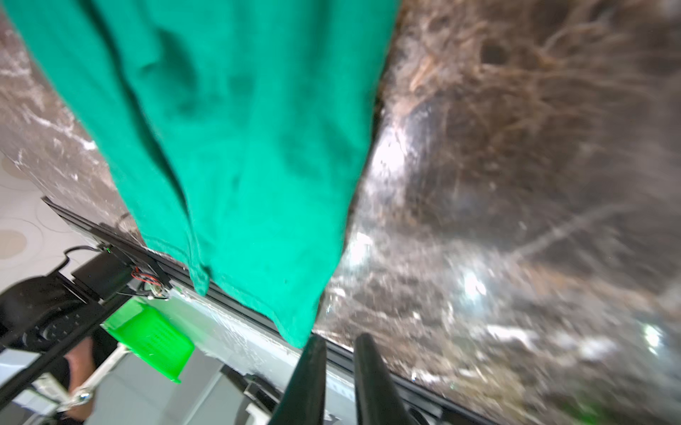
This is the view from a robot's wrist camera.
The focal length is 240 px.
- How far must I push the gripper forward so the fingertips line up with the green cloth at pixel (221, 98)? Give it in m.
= 0.039
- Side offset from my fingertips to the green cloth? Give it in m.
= left: 0.047
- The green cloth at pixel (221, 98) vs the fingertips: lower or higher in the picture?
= higher
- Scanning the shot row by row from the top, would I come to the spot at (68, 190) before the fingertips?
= yes
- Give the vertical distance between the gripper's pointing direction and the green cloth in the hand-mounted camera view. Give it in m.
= up: 0.083
